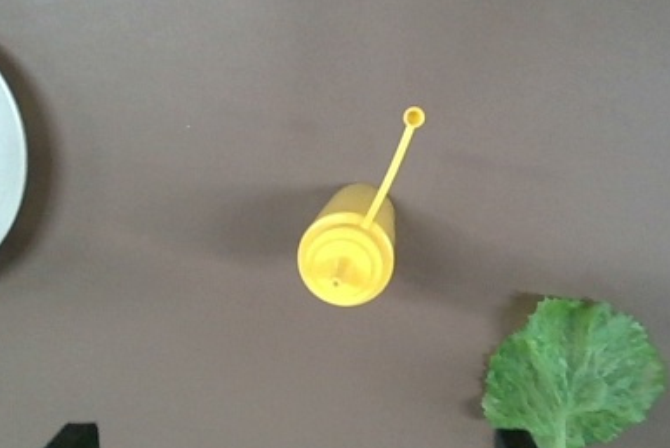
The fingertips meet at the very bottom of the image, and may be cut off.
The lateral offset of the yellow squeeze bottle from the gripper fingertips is 0.5 inches right.
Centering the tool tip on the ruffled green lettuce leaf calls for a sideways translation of 6.5 inches right.
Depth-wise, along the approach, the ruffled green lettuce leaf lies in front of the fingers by 11.1 inches.
